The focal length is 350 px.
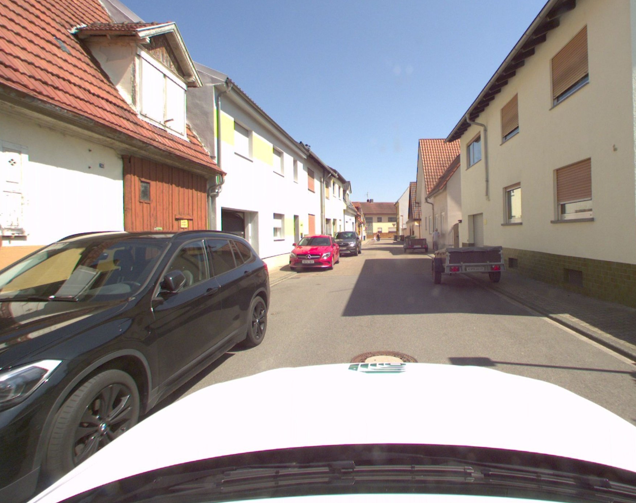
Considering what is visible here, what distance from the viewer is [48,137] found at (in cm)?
590

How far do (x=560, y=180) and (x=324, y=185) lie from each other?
19838mm

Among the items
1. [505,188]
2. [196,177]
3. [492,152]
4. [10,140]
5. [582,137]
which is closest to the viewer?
[10,140]

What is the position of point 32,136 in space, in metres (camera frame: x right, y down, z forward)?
(-4.01, -1.64, 5.67)

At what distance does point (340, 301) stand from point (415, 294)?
1845 millimetres

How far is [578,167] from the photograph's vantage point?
6.96 meters

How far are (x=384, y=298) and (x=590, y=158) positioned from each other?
5212 millimetres

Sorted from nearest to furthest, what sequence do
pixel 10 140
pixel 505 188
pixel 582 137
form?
pixel 10 140, pixel 582 137, pixel 505 188

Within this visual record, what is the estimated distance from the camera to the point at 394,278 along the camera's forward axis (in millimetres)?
10975

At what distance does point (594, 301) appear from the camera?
610cm

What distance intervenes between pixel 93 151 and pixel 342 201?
1179 inches

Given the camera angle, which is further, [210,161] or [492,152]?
[492,152]

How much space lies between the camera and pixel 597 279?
6413mm

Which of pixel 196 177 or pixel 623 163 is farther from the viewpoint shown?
pixel 196 177

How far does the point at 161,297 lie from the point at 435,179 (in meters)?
26.7

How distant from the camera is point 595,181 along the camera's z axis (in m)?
6.27

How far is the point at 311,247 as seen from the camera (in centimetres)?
1470

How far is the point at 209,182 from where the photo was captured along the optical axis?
35.8ft

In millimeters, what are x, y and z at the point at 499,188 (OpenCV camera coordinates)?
(6540, -2219, 11759)

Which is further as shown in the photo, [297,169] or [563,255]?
[297,169]

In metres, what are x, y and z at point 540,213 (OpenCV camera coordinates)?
(6.05, -1.01, 8.75)

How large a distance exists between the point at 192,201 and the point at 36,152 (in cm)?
419

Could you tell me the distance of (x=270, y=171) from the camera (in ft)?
50.0
